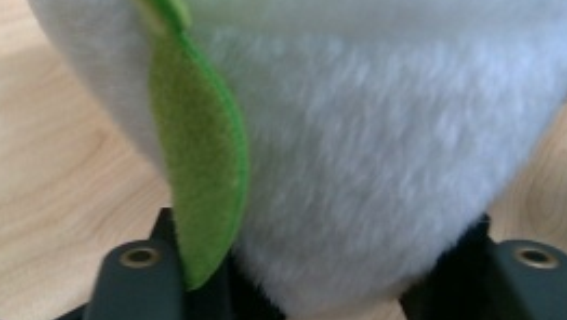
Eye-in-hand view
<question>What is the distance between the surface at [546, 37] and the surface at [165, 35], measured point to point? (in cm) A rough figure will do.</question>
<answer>6</answer>
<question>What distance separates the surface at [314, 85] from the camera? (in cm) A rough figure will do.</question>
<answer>7</answer>
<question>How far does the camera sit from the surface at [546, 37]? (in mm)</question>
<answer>72</answer>
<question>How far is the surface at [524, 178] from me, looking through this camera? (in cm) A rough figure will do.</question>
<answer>34</answer>
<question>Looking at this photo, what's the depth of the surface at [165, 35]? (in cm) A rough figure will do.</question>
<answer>7</answer>
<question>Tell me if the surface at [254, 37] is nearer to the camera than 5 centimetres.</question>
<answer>no</answer>
